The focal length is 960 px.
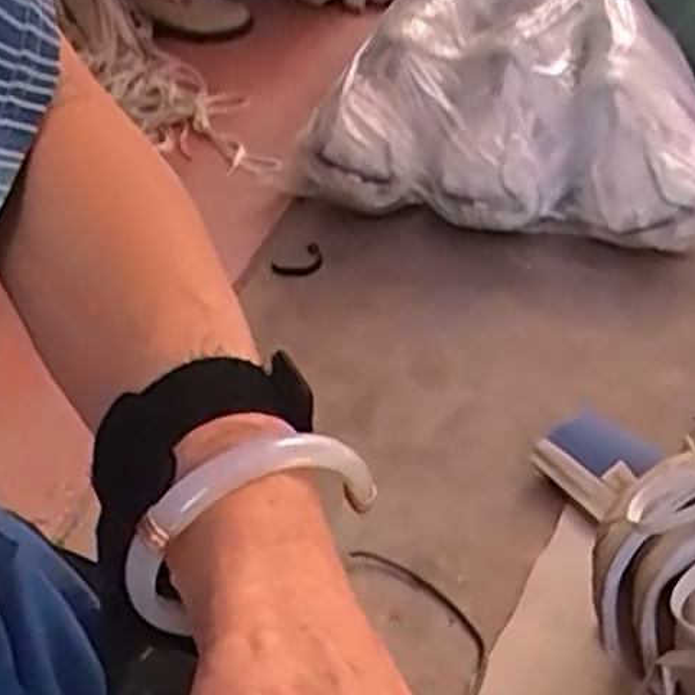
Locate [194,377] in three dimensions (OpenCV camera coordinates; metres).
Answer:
(-0.040, 0.008, 0.253)

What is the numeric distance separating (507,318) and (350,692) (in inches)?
35.19

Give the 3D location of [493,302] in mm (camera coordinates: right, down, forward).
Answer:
(163, -50, 1075)

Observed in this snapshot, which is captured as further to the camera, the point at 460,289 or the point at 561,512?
the point at 460,289

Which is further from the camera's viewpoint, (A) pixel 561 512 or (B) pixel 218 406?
(A) pixel 561 512

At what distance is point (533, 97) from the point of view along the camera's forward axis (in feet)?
3.717

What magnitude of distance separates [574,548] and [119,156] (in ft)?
2.126

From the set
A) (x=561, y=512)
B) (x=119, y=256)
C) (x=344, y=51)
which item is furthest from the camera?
(x=344, y=51)

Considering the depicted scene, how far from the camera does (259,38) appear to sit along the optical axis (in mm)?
1741

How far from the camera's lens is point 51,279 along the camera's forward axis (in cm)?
29.9

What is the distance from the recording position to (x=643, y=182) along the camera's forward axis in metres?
1.119

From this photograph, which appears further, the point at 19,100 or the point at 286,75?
the point at 286,75

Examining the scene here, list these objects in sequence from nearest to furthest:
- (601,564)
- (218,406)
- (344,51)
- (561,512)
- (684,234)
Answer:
(218,406), (601,564), (561,512), (684,234), (344,51)

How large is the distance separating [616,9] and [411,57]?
28.2 centimetres

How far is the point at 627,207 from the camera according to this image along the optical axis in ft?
3.725

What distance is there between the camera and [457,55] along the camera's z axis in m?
1.177

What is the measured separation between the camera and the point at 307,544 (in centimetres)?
21.8

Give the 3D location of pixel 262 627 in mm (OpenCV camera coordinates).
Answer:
(-18, 59, 198)

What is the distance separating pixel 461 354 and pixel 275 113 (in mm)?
777

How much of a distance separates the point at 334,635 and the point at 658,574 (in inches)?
12.84

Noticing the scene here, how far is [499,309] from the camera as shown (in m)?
1.069

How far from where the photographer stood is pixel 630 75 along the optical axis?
47.65 inches

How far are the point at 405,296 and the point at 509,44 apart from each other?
0.321 meters
